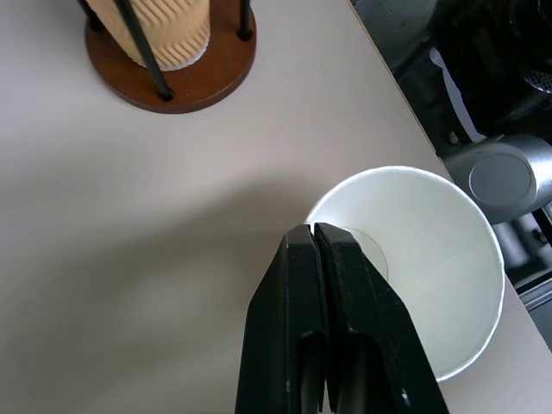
- Point to the cup, then give the depth in millimeters.
- (430,268), 152 millimeters
- Quick one: depth of the surface at (321,44)?
- roughly 228 millimeters
